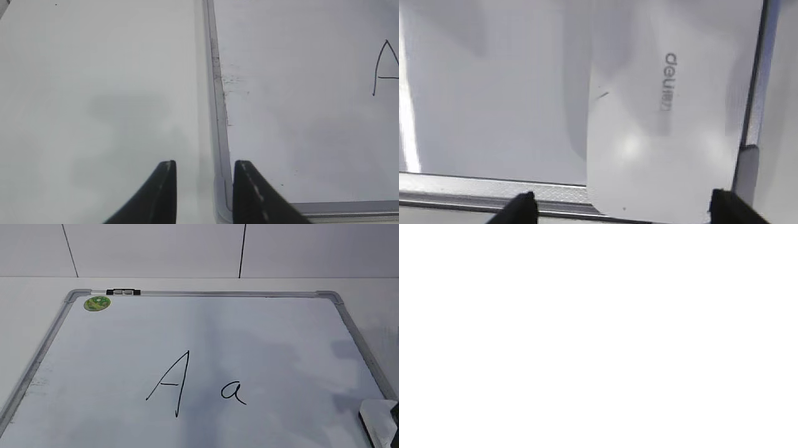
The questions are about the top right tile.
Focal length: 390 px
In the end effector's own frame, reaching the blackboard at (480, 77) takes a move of 6.8 cm left, 1.9 cm up and 9.0 cm forward.
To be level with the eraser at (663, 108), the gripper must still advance 4.7 cm.
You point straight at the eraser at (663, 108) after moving 1.8 cm right and 1.8 cm up.
